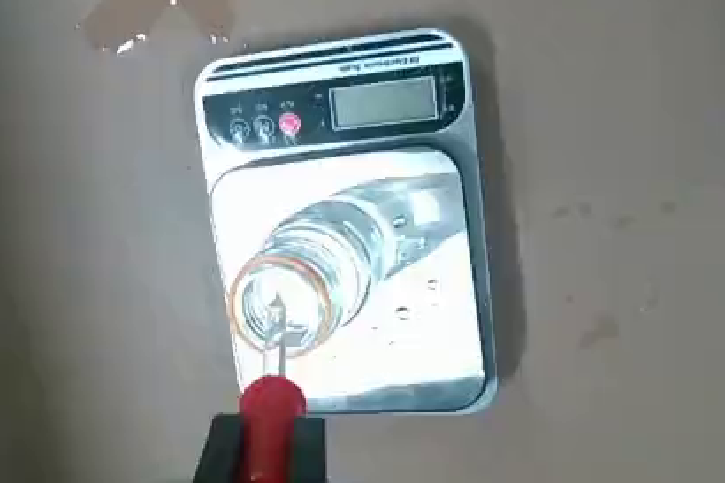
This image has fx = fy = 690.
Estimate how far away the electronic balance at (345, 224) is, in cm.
36.9
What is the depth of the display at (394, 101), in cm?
34.8
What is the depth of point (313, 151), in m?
0.363
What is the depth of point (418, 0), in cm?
35.5
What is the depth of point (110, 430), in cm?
46.2
